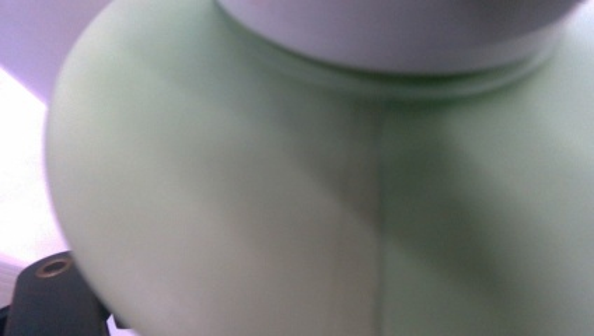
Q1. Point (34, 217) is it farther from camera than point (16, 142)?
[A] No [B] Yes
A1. [A]

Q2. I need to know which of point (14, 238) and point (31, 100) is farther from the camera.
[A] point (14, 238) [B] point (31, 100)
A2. [B]

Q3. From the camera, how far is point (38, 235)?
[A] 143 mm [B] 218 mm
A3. [B]

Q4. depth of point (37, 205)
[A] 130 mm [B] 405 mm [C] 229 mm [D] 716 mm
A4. [C]

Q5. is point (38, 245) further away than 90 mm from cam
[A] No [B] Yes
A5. [B]

